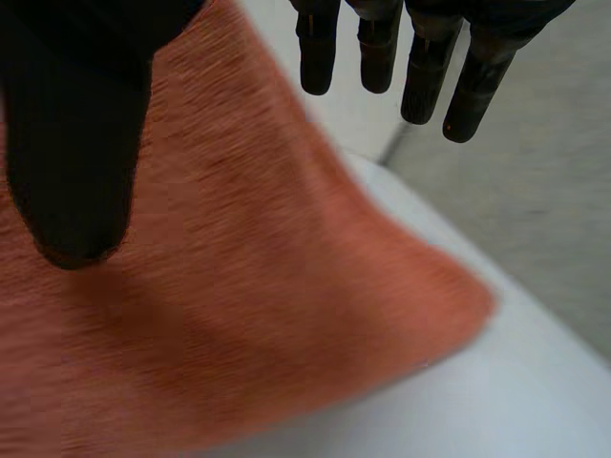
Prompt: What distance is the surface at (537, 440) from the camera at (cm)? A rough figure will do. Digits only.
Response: 25

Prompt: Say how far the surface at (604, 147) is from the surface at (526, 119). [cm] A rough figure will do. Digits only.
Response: 13

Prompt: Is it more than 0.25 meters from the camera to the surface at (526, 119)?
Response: yes

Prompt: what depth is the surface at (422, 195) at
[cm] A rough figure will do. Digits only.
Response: 75

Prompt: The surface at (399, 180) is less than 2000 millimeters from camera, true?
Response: yes

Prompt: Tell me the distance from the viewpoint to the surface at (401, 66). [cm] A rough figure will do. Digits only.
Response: 74

